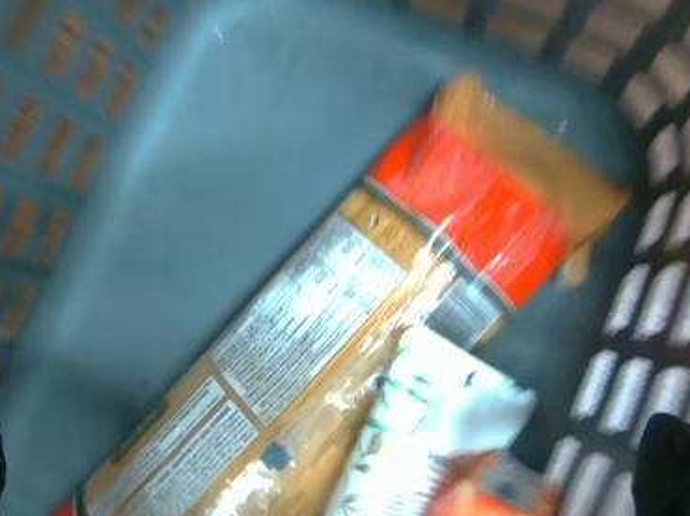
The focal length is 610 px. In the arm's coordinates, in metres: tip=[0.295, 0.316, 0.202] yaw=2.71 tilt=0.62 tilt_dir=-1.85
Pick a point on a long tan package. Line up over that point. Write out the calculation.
Long tan package: at (480, 202)
Where the gripper would land: (345, 378)
Offset right in the picture ≈ 0.053 m
Offset up in the picture ≈ 0.069 m
Picture right, in the arm's axes = (cos(yaw), sin(yaw)) = (cos(2.71), sin(2.71)) = (-0.908, 0.418)
Picture up, in the arm's axes = (-sin(yaw), cos(yaw)) = (-0.418, -0.908)
Move = offset right × picture right + offset up × picture up = 0.053 × (-0.908, 0.418) + 0.069 × (-0.418, -0.908) = (-0.077, -0.040) m
Target = tip + move = (0.295, 0.316) + (-0.077, -0.040) = (0.218, 0.276) m
Distance to move = √((-0.077)² + (-0.040)²) = 0.087 m
Lined up before the move (within 0.02 m)? 0.087 ≥ 0.02, so no
